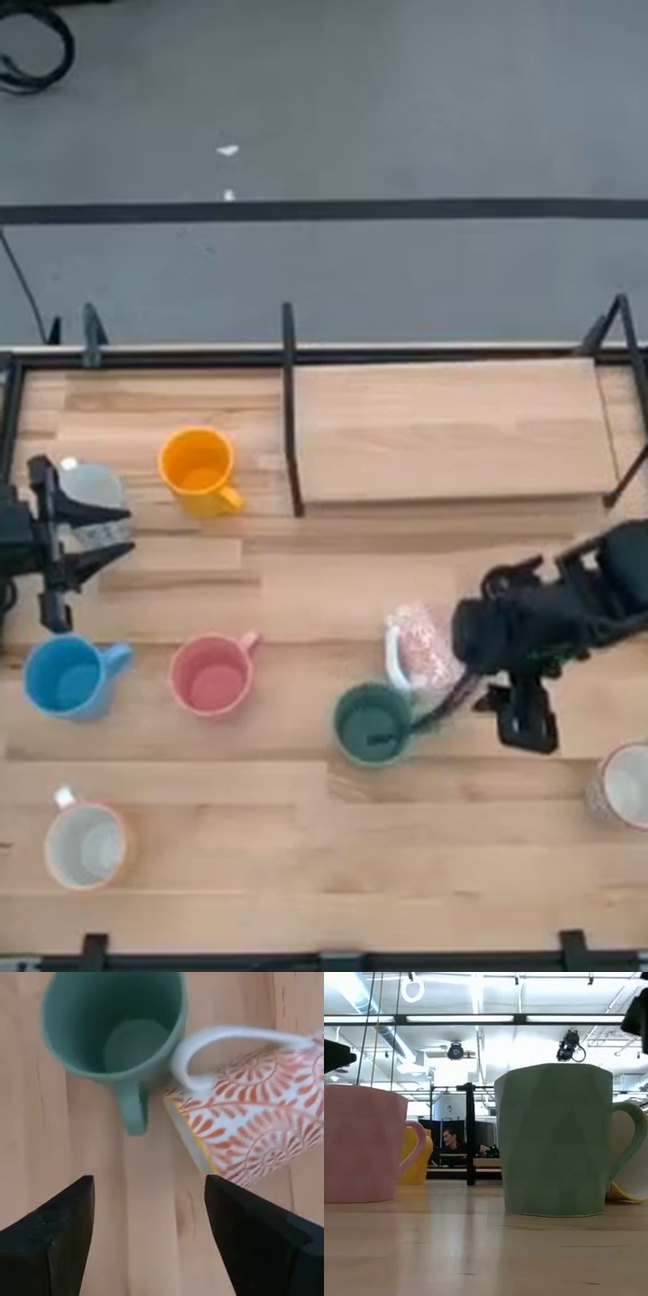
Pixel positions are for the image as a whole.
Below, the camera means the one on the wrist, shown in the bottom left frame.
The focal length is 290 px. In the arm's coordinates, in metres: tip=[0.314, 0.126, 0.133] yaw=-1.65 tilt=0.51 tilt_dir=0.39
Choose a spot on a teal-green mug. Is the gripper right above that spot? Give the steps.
Teal-green mug: pixel (114, 1026)
Spot straight below the gripper: (180, 1170)
Error right in the picture ≈ -0.053 m
Error up in the picture ≈ 0.123 m
Picture right, in the arm's axes = (cos(yaw), sin(yaw)) = (cos(-1.65), sin(-1.65)) = (-0.079, -0.997)
Picture up, in the arm's axes = (-sin(yaw), cos(yaw)) = (0.997, -0.079)
Move = error right · picture right + error up · picture up = -0.053 · (-0.079, -0.997) + 0.123 · (0.997, -0.079) = (0.127, 0.043) m
Target = tip + move = (0.314, 0.126) + (0.127, 0.043) = (0.441, 0.169) m
Length of the move = √(0.127² + 0.043²) = 0.134 m
Lined up (within 0.02 m)? 0.134 ≥ 0.02, so no
